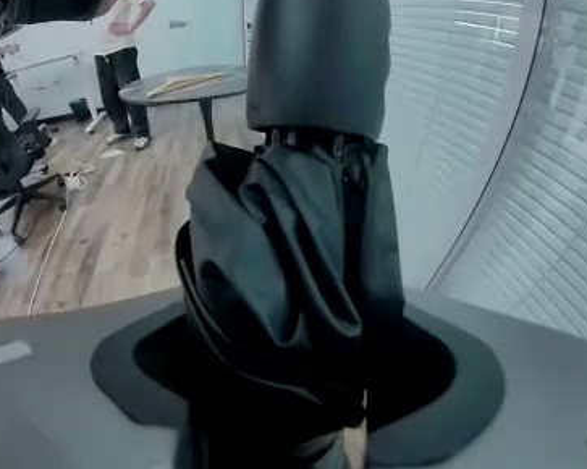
For this image, determine the depth of the folded black umbrella at (301, 228). (Unit: inches) No need to be exact. Answer: about 3 inches
How far is the surface at (227, 38) from the folded black umbrella at (301, 228)? (Unit: inches) No need to be exact. Answer: about 129 inches
Estimate depth: the surface at (513, 139). (Unit: inches) No need to be exact. Answer: about 9 inches
Q: distance between the surface at (73, 159) and the surface at (513, 139)? (Unit: inches) No need to be exact. Answer: about 117 inches
How far away from the viewer does the surface at (464, 117) sit? (Unit: inches) No need to be exact. Answer: about 12 inches
Estimate the distance that separates the surface at (464, 117) and the surface at (283, 97). (Unit: inches) No need to be exact. Answer: about 15 inches
I need the actual distance from the surface at (298, 191) to the surface at (97, 220), not the on-screen one. (Unit: inches) No need to be exact. Answer: about 70 inches
